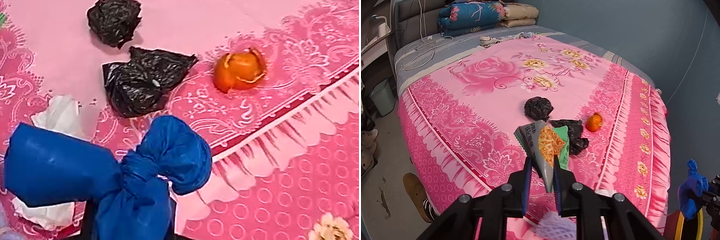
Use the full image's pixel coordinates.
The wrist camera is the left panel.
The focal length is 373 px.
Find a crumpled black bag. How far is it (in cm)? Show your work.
Position in the image: (115, 19)
Edges: (90, 8), (135, 29)
Size in the image = sqrt((135 - 90)^2 + (29 - 8)^2) = 50 px
Physical size ≈ 6.3 cm
Distance from the camera = focal length * physical size / size in the image = 373 * 6.3 / 50 = 47.0 cm
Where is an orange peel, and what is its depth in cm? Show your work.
Position in the image: (239, 71)
Edges: (236, 52), (243, 90)
Size in the image = sqrt((243 - 236)^2 + (90 - 52)^2) = 39 px
Physical size ≈ 4.4 cm
Distance from the camera = focal length * physical size / size in the image = 373 * 4.4 / 39 = 42.1 cm
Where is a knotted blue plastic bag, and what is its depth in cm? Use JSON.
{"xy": [124, 201], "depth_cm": 11.5}
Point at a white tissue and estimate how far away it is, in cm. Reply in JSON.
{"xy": [58, 116], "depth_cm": 37.4}
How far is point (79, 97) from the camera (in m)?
0.417
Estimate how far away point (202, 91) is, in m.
0.417
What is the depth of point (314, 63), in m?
0.433
